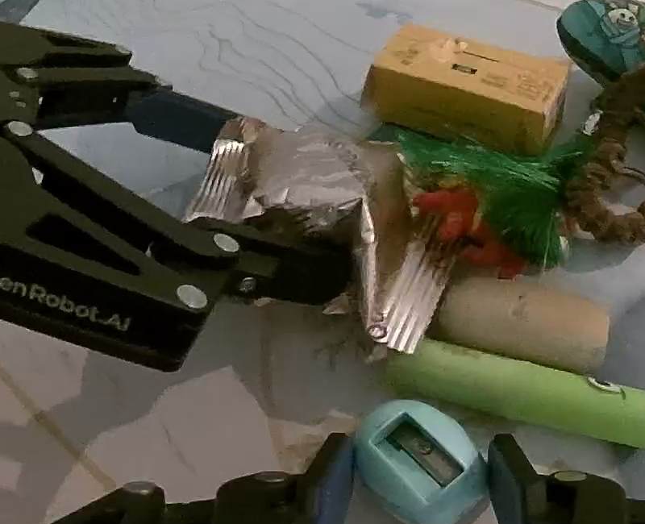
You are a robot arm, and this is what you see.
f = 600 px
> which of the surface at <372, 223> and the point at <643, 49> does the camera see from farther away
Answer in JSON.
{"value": "point at <643, 49>"}
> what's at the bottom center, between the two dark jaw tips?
light blue pencil sharpener
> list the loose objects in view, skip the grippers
foil packet, cardboard box, green and red tinsel item, beige cylinder, green tube, sharpener, brown scrunchie-like loop, teal printed item
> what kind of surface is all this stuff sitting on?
pale, marble-look surface with veins
